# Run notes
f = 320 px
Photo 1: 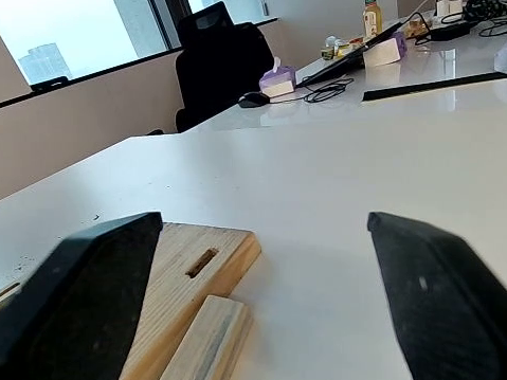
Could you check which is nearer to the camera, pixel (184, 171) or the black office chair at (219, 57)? Pixel (184, 171) is nearer.
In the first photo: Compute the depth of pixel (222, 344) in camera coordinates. 20.3 cm, roughly.
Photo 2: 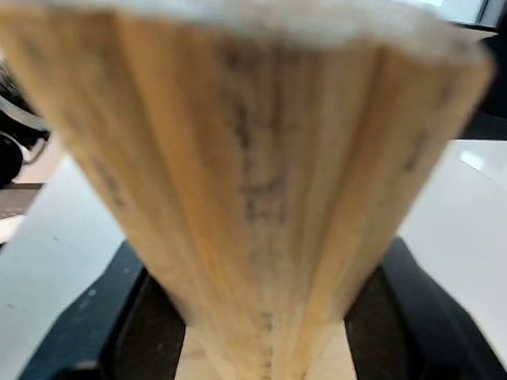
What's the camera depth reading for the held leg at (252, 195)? Depth: 5.1 cm.
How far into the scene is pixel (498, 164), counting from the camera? Depth: 67.8 cm.
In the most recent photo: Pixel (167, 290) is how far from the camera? That's 6.8 cm.
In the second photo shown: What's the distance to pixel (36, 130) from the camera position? Roughly 31.9 cm from the viewpoint.
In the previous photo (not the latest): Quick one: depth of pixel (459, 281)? 5.8 cm, roughly.
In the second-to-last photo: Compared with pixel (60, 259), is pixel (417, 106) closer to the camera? nope
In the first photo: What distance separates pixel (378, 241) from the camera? Around 9.4 cm.
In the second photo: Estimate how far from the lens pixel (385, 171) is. Its depth is about 4.9 cm.
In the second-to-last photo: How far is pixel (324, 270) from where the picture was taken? 26.1 cm or so.
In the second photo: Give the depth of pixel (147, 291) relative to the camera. 6.3 cm or so.
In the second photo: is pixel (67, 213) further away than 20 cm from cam yep
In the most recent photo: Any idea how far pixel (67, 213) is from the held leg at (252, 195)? Around 46.3 cm.
